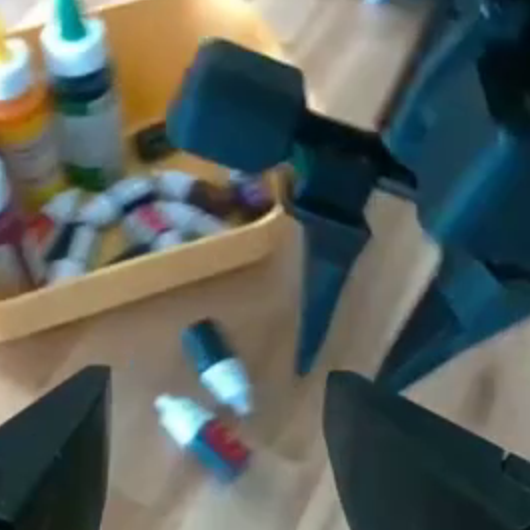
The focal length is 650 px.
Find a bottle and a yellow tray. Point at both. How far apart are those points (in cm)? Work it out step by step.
Bottle: at (75, 37), depth ≈ 30.6 cm
Yellow tray: at (163, 23), depth ≈ 35.9 cm
Difference across the image ≈ 5.0 cm
Depth difference = 35.9 − 30.6 = 5.3 cm
Straight-line distance = √(difference across the image² + depth difference²) = √(5.0² + 5.3²) = 7.3 cm
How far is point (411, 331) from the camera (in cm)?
25.5
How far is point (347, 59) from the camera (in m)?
0.435
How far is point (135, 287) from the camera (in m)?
0.326
